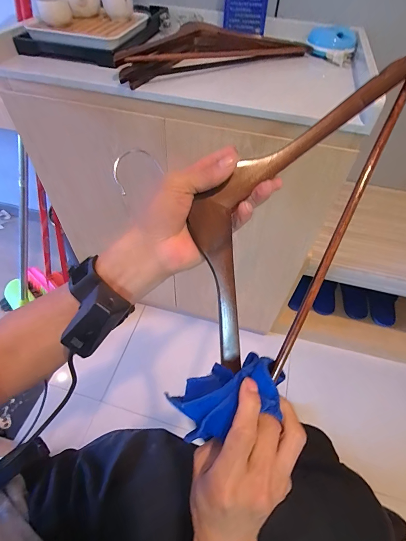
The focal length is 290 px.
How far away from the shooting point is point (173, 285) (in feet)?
2.989

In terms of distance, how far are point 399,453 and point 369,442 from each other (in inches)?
3.92

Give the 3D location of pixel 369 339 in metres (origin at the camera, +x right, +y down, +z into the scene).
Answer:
(0.634, 0.265, 1.101)

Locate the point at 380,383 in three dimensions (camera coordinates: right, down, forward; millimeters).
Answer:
(653, 414, 1064)

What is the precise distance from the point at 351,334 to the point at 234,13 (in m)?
1.069

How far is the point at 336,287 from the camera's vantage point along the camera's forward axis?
113.1cm

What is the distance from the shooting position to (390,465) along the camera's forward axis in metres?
0.927

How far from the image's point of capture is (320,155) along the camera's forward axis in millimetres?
531

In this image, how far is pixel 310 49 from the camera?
2.174 feet

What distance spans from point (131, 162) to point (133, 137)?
68mm

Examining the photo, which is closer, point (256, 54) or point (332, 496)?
point (332, 496)

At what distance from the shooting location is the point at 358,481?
0.350 m

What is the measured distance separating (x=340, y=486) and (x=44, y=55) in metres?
0.883

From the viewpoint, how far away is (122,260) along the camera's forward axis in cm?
27.1

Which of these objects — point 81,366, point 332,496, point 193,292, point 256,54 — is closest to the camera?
point 332,496

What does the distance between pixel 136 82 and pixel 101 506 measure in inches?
25.23

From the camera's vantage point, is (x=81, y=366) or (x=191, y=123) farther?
(x=81, y=366)

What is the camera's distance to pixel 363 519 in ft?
1.055

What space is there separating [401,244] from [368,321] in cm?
39.2

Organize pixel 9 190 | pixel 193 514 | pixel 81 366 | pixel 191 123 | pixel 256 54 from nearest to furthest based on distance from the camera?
pixel 193 514 < pixel 191 123 < pixel 256 54 < pixel 81 366 < pixel 9 190

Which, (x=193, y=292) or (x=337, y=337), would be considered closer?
(x=193, y=292)

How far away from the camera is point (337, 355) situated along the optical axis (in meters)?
1.103

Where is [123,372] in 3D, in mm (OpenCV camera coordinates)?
(-288, 372, 1054)
